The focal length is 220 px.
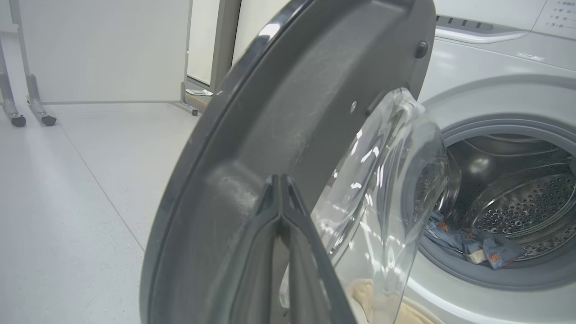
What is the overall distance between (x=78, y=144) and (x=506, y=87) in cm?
145.3

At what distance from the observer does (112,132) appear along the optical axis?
1134 mm

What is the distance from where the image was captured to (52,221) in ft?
2.02

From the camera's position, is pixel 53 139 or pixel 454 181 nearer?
pixel 454 181

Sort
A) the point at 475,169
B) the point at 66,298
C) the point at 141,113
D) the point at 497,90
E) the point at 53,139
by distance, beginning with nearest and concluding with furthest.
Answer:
the point at 497,90 → the point at 66,298 → the point at 475,169 → the point at 53,139 → the point at 141,113

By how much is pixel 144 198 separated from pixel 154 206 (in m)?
0.06

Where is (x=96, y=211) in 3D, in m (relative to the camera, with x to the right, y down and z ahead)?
(-0.620, 0.174, 0.689)

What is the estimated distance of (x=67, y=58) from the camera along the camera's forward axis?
3.436 ft

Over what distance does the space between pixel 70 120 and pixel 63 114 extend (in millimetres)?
95

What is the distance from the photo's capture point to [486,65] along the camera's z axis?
32.6cm

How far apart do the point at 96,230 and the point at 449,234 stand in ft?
3.15

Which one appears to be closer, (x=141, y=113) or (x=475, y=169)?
(x=475, y=169)

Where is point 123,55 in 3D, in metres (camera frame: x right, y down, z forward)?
(-0.940, -0.590, 1.214)

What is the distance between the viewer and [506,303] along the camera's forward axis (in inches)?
15.33

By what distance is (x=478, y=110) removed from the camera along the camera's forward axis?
1.166ft

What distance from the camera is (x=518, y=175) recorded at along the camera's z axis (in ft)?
1.89

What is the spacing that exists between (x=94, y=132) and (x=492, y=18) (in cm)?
151.5

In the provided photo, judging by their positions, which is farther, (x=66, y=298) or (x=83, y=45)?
(x=83, y=45)

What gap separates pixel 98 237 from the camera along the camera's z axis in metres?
0.62

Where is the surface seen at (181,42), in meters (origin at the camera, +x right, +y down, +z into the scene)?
(-0.695, -0.760, 1.408)

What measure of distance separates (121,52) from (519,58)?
1.63 m

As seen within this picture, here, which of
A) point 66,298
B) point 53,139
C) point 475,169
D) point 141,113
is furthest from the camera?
point 141,113

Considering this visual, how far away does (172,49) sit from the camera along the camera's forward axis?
1.39 metres
